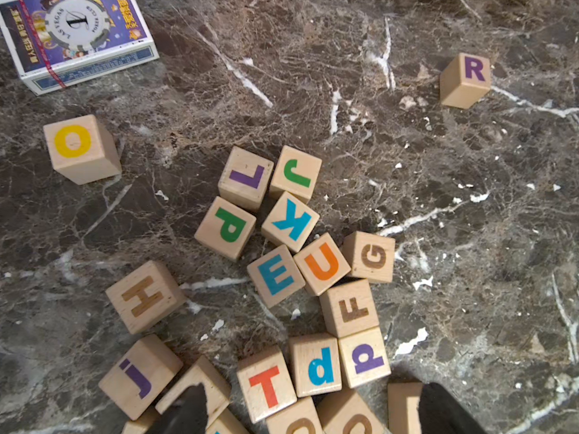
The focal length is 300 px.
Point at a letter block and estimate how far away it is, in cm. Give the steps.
Location: (145, 370)
Edges: (122, 357), (160, 393)
Span in the image = √((160 - 122)² + (393 - 357)²) = 52 px
Actual span ≈ 2.9 cm
Depth = focal length × actual span / span in the image = 300 × 2.9 / 52 = 16.7 cm
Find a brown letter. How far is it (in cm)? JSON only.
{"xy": [359, 419], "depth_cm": 18.5}
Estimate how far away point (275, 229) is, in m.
0.199
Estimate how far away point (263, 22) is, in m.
0.261
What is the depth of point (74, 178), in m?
0.198
